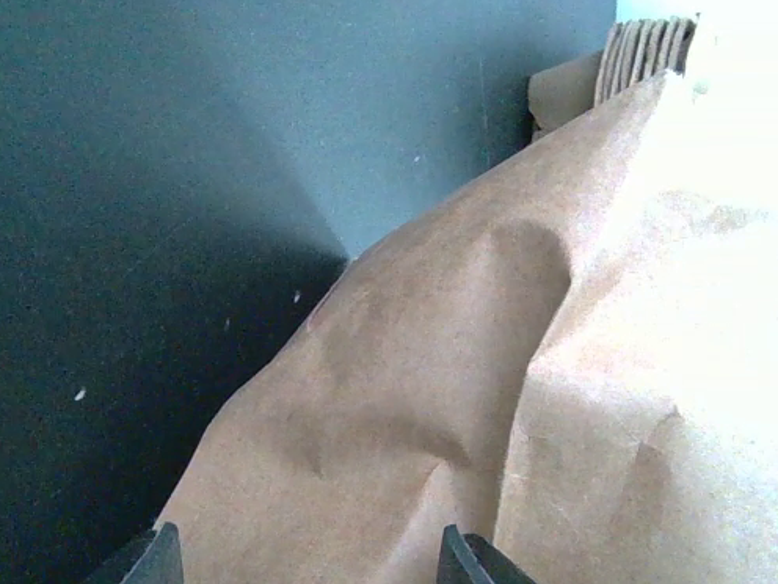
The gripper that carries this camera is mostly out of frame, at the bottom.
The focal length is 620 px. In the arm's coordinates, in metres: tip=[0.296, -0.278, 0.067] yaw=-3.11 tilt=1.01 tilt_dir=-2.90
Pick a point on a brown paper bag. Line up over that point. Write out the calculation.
Brown paper bag: at (554, 371)
Going straight down, the gripper lands at: (67, 469)
Error right in the picture ≈ 0.029 m
Error up in the picture ≈ 0.028 m
Picture right, in the arm's axes = (cos(yaw), sin(yaw)) = (cos(-3.11), sin(-3.11)) = (-1.000, -0.032)
Picture up, in the arm's axes = (-sin(yaw), cos(yaw)) = (0.032, -1.000)
Move = error right × picture right + error up × picture up = 0.029 × (-1.000, -0.032) + 0.028 × (0.032, -1.000) = (-0.028, -0.029) m
New position = tip + move = (0.296, -0.278) + (-0.028, -0.029) = (0.268, -0.307) m
Length of the move = √((-0.028)² + (-0.029)²) = 0.040 m
Lined up before the move (within 0.02 m)? 0.040 ≥ 0.02, so no
